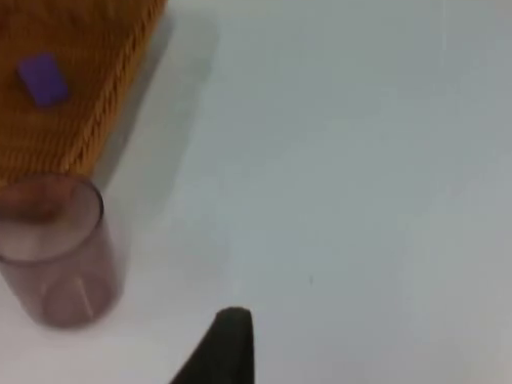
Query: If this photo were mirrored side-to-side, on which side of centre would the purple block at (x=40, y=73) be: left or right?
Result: right
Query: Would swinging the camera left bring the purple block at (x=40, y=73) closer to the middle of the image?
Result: yes
